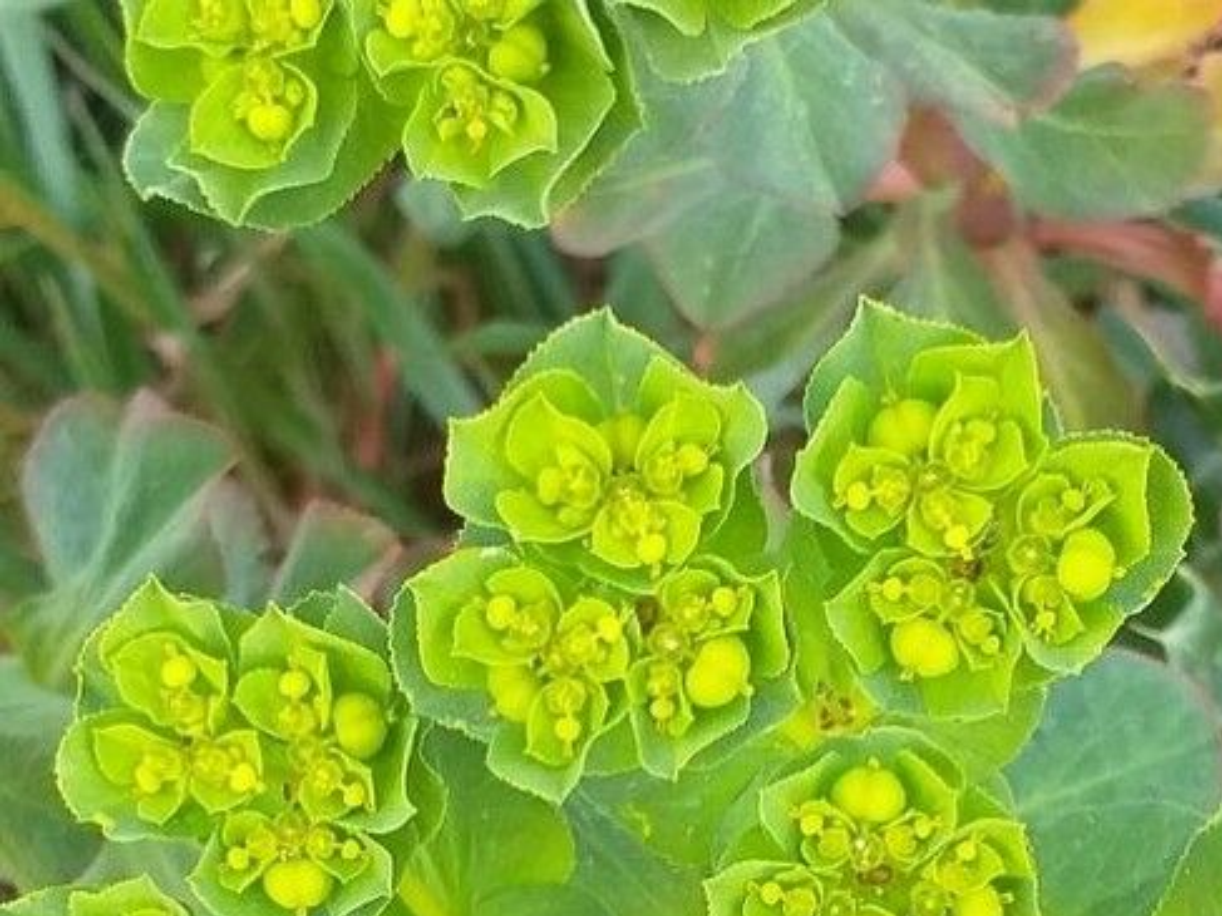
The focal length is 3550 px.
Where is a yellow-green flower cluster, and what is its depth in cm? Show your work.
Location: (600, 570)
Edge pixels: (555, 796), (641, 340)
Apparent span = sqrt((641 - 555)^2 + (796 - 340)^2) = 464 px
True span ≈ 2.6 cm
Depth = focal length * true span / apparent span = 3550 * 2.6 / 464 = 19.9 cm
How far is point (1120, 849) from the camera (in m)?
0.222
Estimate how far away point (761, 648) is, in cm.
19.8
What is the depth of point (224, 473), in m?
0.272
